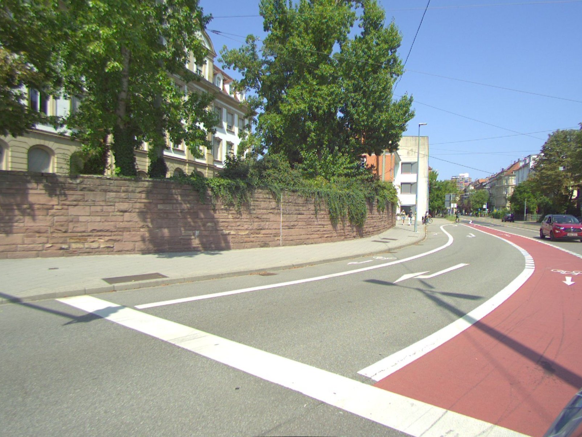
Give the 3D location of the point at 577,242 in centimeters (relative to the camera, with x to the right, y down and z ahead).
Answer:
(1587, 127, 1974)

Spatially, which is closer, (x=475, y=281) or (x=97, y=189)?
(x=475, y=281)

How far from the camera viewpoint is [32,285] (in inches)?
280

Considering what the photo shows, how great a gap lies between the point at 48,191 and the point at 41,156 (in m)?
19.2

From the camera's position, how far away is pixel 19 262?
941cm

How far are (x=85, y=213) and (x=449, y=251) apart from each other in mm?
13653

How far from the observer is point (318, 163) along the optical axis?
25.3m

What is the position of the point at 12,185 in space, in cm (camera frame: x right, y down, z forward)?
(-760, -87, 1000)

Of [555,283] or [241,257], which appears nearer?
[555,283]

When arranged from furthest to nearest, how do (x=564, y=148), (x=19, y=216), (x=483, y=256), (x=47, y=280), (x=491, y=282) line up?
(x=564, y=148)
(x=483, y=256)
(x=19, y=216)
(x=491, y=282)
(x=47, y=280)

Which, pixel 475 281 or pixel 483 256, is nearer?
pixel 475 281

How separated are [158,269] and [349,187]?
12838 millimetres

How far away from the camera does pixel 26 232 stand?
10.2 meters

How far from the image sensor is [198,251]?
12.4 m

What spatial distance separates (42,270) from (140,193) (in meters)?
3.71

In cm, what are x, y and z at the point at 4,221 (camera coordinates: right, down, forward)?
(-781, 6, 1000)

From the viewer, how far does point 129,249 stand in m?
11.5

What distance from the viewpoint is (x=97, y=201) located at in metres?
10.9

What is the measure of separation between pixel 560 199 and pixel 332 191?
2413 inches

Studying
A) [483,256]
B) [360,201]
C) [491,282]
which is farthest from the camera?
[360,201]

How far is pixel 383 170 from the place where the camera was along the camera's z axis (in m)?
36.5

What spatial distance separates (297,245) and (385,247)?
3957mm

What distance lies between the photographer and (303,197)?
15913mm
